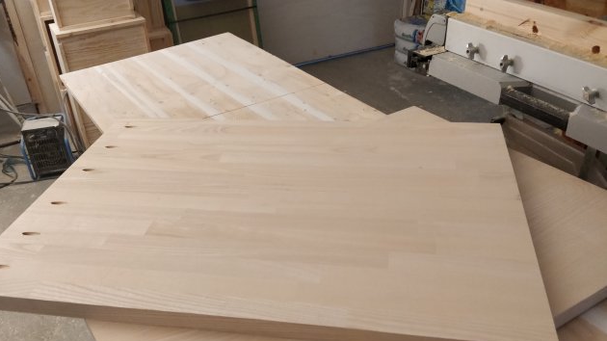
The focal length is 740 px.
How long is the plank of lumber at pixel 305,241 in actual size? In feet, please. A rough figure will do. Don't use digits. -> three feet
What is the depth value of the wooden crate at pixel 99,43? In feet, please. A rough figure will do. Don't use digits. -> nine feet
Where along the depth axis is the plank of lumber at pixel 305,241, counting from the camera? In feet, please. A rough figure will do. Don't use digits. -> five feet
